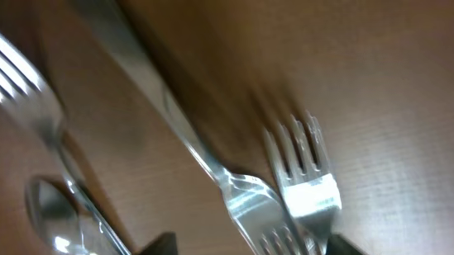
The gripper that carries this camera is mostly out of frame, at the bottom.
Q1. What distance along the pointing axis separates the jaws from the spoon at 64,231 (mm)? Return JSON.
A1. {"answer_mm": 40}

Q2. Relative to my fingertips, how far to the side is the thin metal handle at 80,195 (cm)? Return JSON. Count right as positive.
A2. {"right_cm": -8.5}

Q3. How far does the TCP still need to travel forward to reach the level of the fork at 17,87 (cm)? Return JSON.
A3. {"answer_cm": 4.4}

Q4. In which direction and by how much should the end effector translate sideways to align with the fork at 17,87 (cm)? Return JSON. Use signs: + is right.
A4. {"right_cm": -10.0}

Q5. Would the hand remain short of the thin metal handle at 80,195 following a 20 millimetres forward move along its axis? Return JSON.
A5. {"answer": true}

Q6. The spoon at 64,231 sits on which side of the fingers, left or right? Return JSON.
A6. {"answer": "left"}

